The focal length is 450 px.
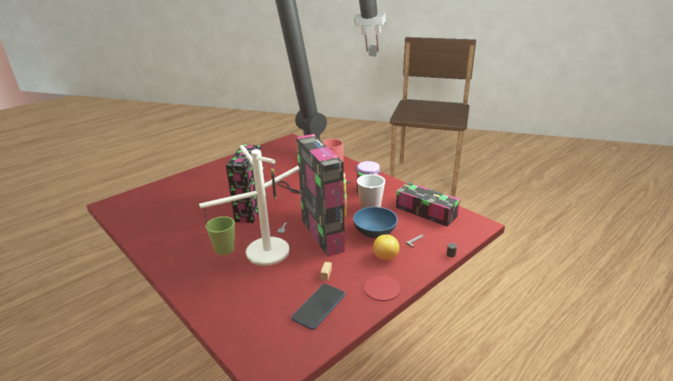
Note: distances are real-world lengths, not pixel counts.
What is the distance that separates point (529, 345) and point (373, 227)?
2.895 feet

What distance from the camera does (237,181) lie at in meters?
1.355

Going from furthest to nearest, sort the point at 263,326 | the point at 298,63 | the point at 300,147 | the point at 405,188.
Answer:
1. the point at 298,63
2. the point at 405,188
3. the point at 300,147
4. the point at 263,326

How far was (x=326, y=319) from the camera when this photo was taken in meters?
1.062

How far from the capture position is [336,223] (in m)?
1.226

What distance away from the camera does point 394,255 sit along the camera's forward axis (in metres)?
1.220

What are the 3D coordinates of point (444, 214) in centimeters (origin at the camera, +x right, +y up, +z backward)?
(32.9, -7.4, -137.1)

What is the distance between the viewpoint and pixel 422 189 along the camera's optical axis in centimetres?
145.8

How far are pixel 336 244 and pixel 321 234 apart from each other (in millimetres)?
53

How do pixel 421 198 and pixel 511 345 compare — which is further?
pixel 511 345

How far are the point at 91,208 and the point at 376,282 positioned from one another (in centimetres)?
101.6

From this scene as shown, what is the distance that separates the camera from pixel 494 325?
1846 mm

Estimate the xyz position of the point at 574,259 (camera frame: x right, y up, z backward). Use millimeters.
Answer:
(1159, -339, -2197)

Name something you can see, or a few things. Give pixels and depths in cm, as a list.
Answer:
- cup (371, 194): 140.6 cm
- box (321, 194): 119.0 cm

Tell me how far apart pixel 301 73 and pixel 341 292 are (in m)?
0.841

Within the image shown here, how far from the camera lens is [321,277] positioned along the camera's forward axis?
3.875 feet

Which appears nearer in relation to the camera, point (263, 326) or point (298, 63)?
point (263, 326)

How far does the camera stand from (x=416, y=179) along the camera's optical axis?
2.946 m
